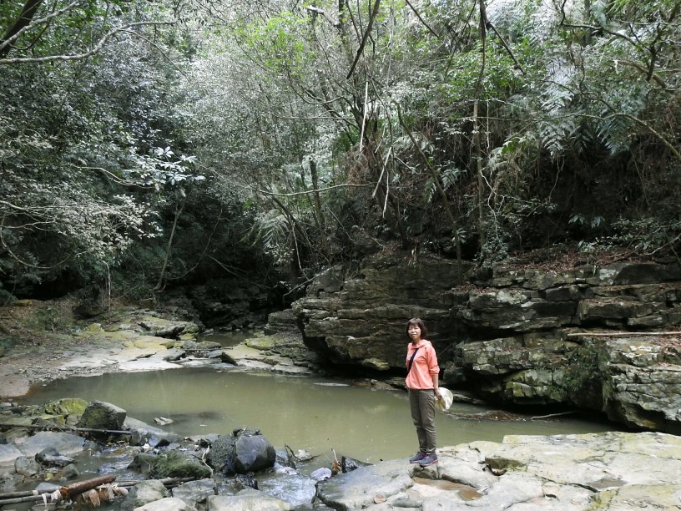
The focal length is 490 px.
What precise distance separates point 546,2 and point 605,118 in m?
3.86

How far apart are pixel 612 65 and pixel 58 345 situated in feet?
52.5

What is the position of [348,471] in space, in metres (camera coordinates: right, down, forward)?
(0.09, 2.61, 5.83)

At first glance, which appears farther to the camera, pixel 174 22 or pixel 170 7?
pixel 170 7

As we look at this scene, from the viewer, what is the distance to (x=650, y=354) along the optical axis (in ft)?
23.8

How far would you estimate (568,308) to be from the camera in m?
9.19

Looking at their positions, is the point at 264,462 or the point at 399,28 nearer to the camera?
the point at 264,462

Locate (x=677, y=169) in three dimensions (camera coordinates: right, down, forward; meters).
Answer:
(6.08, -1.54, 9.14)

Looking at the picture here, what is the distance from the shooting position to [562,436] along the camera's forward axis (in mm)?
6251

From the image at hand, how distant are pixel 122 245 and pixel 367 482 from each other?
5800 millimetres

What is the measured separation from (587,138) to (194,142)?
1395cm

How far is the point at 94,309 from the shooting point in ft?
60.4

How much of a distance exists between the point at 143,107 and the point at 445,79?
37.1ft

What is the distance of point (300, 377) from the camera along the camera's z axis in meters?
12.4

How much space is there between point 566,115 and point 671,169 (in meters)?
2.28

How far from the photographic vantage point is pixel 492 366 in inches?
354

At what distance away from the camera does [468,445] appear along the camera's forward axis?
19.4ft

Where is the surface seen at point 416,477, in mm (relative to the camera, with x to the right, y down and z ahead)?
(784, 2324, 5087)

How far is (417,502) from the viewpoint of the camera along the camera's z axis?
451cm

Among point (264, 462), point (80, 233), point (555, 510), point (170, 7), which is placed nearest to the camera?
point (555, 510)

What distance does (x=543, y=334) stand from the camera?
9.18 metres

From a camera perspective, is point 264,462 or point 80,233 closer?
point 264,462

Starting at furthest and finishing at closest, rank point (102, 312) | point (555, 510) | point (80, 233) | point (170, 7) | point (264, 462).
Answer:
1. point (102, 312)
2. point (170, 7)
3. point (80, 233)
4. point (264, 462)
5. point (555, 510)
